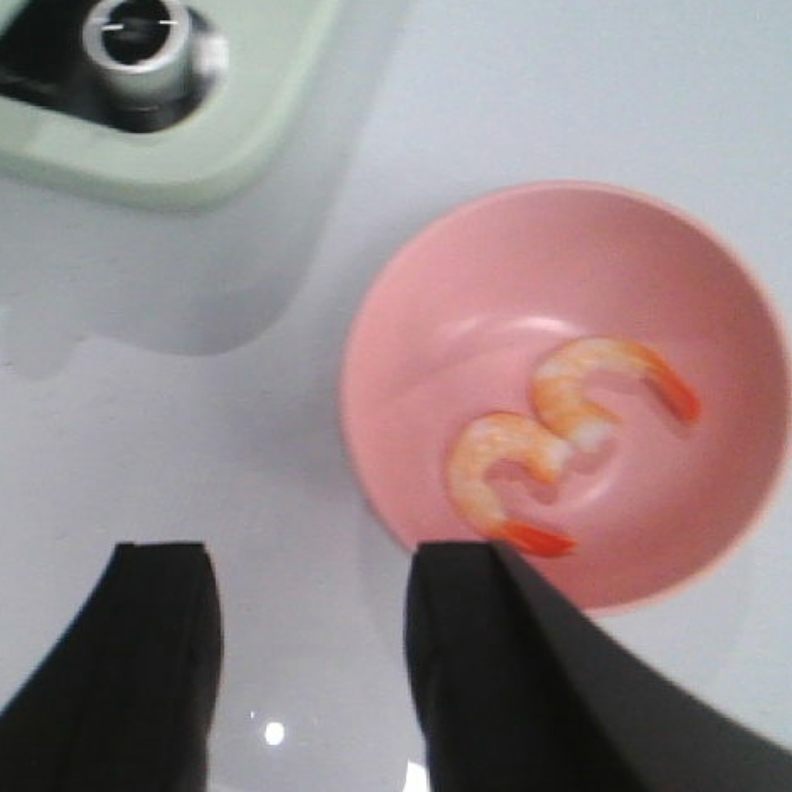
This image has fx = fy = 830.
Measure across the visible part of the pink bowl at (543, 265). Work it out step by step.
Actual size ≈ 13.3 cm
Edge pixels: (358, 315), (784, 460)
Size in pixels = sqrt((784 - 358)^2 + (460 - 315)^2) = 450 px
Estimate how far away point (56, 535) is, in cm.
31.1
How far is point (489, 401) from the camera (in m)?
0.307
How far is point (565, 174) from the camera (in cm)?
34.1
